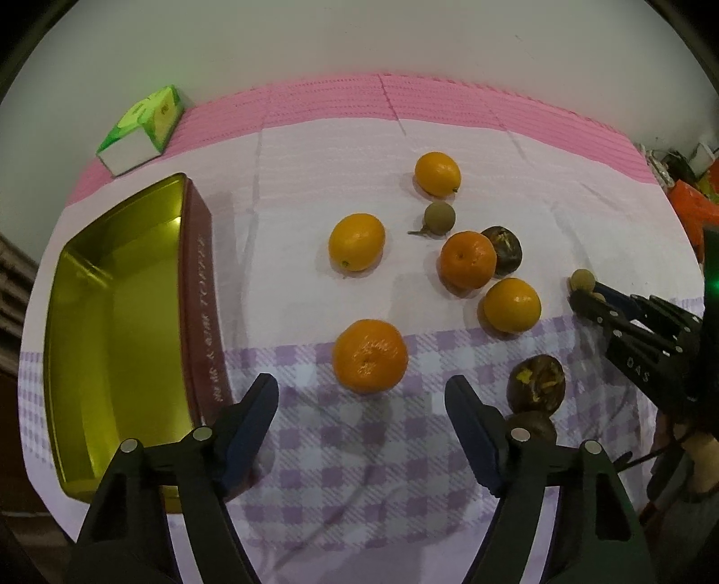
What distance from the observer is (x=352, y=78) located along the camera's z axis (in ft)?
0.983

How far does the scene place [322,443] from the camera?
14.9 centimetres

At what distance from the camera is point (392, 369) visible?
0.463 ft

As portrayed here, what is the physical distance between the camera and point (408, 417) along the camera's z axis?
15.5 cm

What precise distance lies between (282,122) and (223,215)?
14.5 cm

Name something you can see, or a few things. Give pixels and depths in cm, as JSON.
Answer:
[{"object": "orange", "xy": [369, 356], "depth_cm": 13.8}]

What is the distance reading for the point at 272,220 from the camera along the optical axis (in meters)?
0.205

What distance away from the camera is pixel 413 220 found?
20.6cm

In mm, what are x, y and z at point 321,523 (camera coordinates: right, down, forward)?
(-24, 134, 129)

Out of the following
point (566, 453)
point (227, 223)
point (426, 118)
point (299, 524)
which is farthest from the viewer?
point (426, 118)

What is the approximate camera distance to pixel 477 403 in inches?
3.44

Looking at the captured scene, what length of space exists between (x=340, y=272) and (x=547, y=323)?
0.163 m

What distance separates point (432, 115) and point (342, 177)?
0.537ft

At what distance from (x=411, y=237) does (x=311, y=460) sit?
16.9cm

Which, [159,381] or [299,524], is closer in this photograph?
[299,524]

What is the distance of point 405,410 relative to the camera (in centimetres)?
15.6

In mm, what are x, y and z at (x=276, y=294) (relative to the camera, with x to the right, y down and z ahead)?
(-57, -7, 182)

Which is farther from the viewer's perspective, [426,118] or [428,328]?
[426,118]
